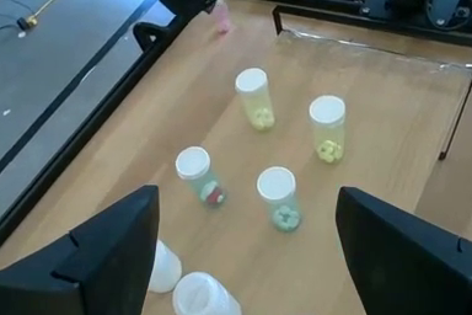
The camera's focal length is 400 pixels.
Question: If your eyes travel up the frame, which of the white cap seen at [192, 163] or the bottle seen at [252, 78] is the final one they meet?
[1] the bottle [2] the white cap
Answer: 1

Question: Suppose the photo is turned upside down. Does the bottle seen at [252, 78] end up nearer the bottom than the white cap seen at [192, 163]?
[1] yes [2] no
Answer: 1

